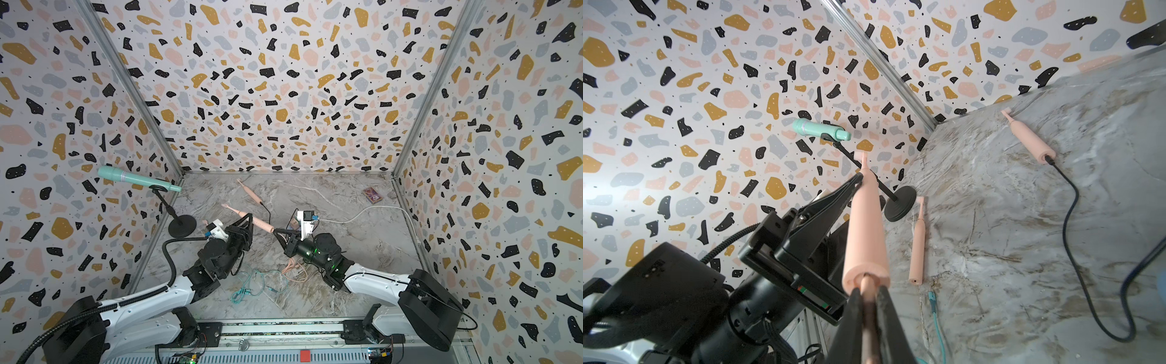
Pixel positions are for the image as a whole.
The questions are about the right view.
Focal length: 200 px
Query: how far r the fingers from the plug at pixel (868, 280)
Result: 0.3 inches.
